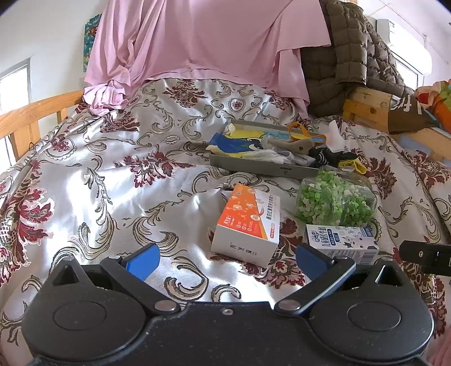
**Question:** Could you tell me the width of the small carton @ column 246, row 234?
**Answer:** 7.5 cm

**Question:** Straight-line distance, the pink sheet @ column 237, row 41 to the small carton @ column 246, row 234?
**Answer:** 109.5 cm

